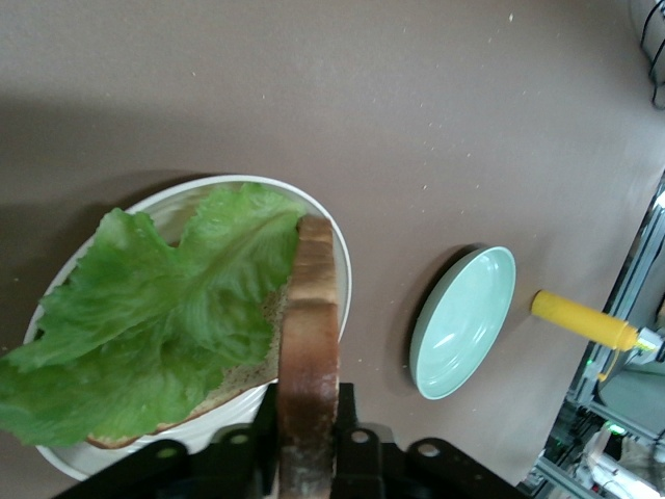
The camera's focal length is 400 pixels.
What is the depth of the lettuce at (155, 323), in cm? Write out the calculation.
True span: about 15.8 cm
Opposite edges: (65, 445), (260, 185)
Span in the image = sqrt((260 - 65)^2 + (445 - 185)^2) = 325 px
Distance from the camera = focal length * true span / span in the image = 400 * 15.8 / 325 = 19.4 cm
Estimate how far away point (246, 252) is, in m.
0.22
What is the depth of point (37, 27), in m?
0.16
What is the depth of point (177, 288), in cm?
19.8
